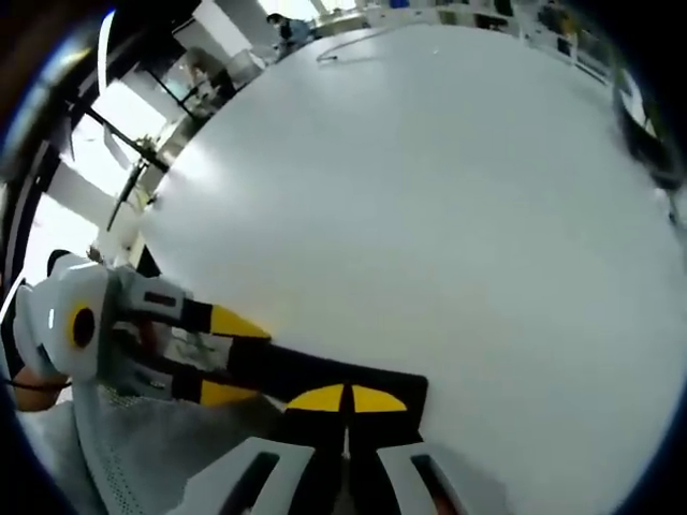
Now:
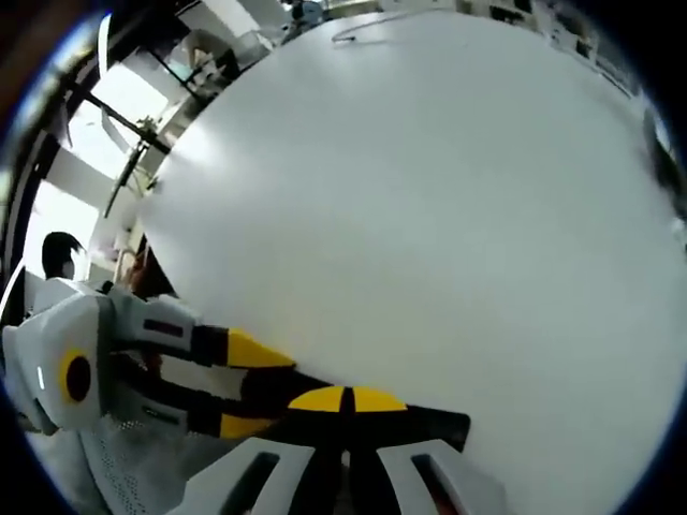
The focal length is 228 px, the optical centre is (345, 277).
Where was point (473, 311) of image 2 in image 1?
[427, 281]
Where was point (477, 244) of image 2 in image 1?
[429, 224]
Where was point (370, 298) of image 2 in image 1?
[335, 277]
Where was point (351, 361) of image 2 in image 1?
[319, 332]
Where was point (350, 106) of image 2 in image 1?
[326, 121]
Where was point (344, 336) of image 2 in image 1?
[313, 311]
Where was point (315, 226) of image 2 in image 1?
[292, 223]
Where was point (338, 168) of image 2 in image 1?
[313, 174]
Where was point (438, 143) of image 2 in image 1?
[398, 144]
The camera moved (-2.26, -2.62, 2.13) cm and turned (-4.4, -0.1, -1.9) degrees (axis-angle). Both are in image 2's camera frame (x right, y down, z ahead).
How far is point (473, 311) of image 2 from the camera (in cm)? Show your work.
Match in image 1: (427, 281)
Lens distortion: too large to triangulate
Depth by eye ≈ 11.7 cm
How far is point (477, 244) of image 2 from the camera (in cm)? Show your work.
Match in image 1: (429, 224)
Lens distortion: too large to triangulate
Depth by eye ≈ 12.6 cm
